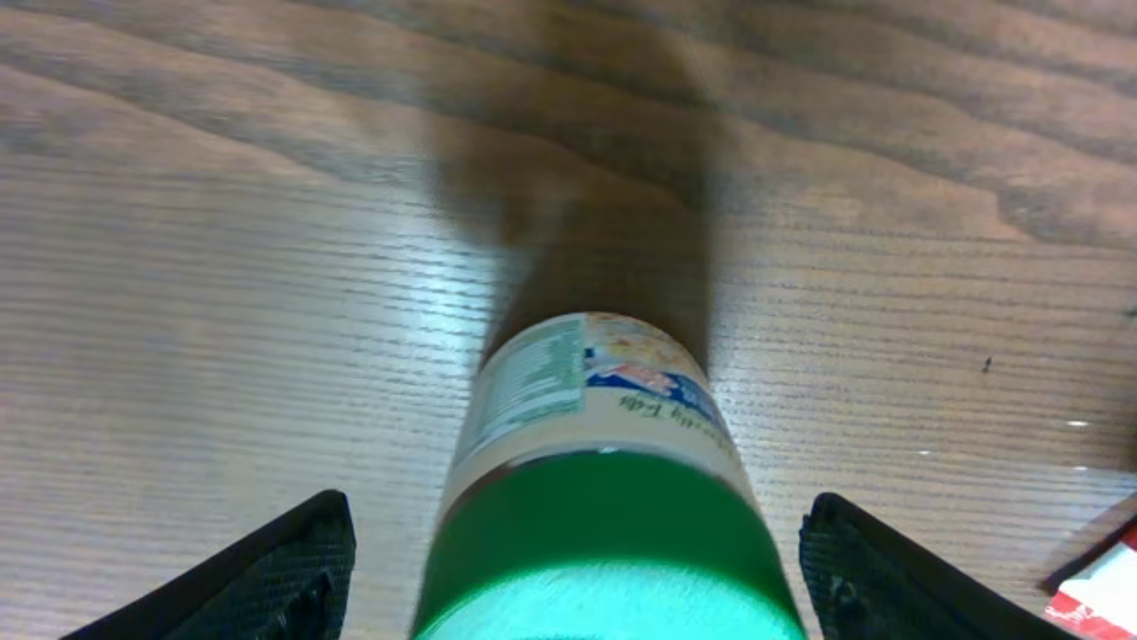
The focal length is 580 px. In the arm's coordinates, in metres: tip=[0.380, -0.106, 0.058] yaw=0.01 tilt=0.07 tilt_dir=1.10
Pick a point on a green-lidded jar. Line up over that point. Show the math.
Green-lidded jar: at (601, 536)
Where the gripper would land: (567, 524)
Gap right in the image ≈ 0.005 m
Gap up in the image ≈ 0.008 m, ignoring height (the point only appears below the landing spot because of the viewpoint)
Image right, in the arm's axes = (cos(yaw), sin(yaw)) = (cos(0.01), sin(0.01)) = (1.000, 0.010)
Image up, in the arm's axes = (-sin(yaw), cos(yaw)) = (-0.010, 1.000)
Move = gap right × image right + gap up × image up = 0.005 × (1.000, 0.010) + 0.008 × (-0.010, 1.000) = (0.005, 0.008) m
Target = tip + move = (0.380, -0.106) + (0.005, 0.008) = (0.385, -0.098) m
Distance to move = √(0.005² + 0.008²) = 0.009 m
Already lined up (within 0.02 m)? 0.009 < 0.02, so yes
